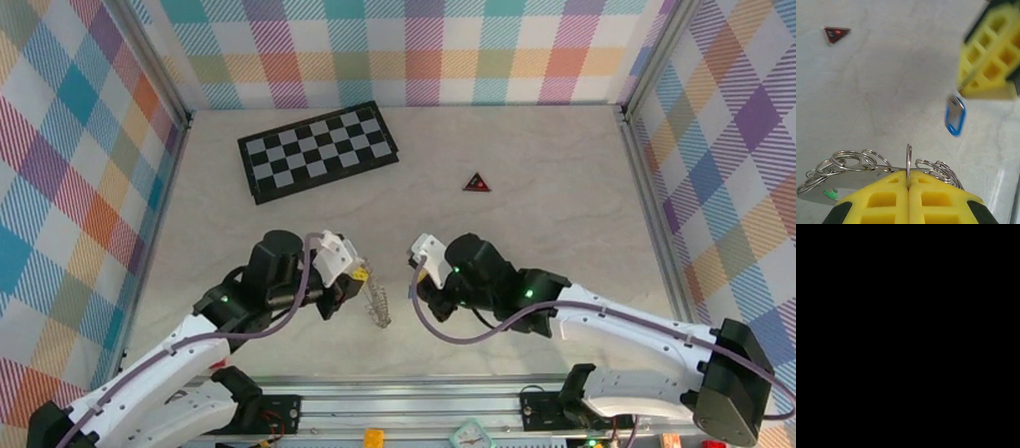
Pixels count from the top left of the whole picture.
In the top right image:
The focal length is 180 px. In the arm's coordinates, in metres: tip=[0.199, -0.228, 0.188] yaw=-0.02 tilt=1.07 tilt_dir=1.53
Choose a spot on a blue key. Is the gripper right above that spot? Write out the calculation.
Blue key: at (955, 115)
Where the gripper would land: (903, 217)
Gap right in the picture ~ 0.043 m
Gap up in the picture ~ 0.065 m
Picture right, in the arm's axes = (cos(yaw), sin(yaw)) = (cos(-0.02), sin(-0.02)) = (1.000, -0.020)
Picture up, in the arm's axes = (-sin(yaw), cos(yaw)) = (0.020, 1.000)
Move = gap right * picture right + gap up * picture up = 0.043 * (1.000, -0.020) + 0.065 * (0.020, 1.000) = (0.044, 0.064) m
Goal = tip + move = (0.199, -0.228) + (0.044, 0.064) = (0.243, -0.164) m
Length of the move = sqrt(0.044**2 + 0.064**2) = 0.078 m
Lined up (within 0.02 m)? 0.078 >= 0.02, so no
